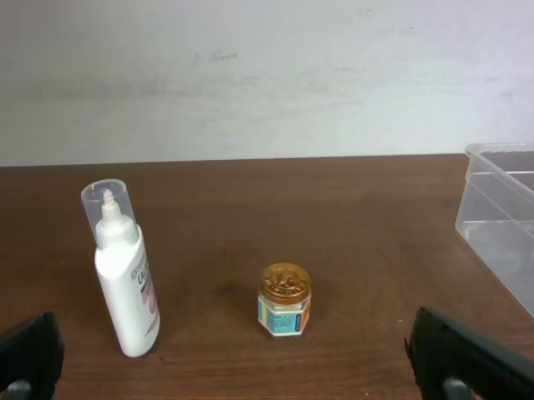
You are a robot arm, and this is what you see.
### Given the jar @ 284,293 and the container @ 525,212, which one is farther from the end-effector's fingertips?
the container

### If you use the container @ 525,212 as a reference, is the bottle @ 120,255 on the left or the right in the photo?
left

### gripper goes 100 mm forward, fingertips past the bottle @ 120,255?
no

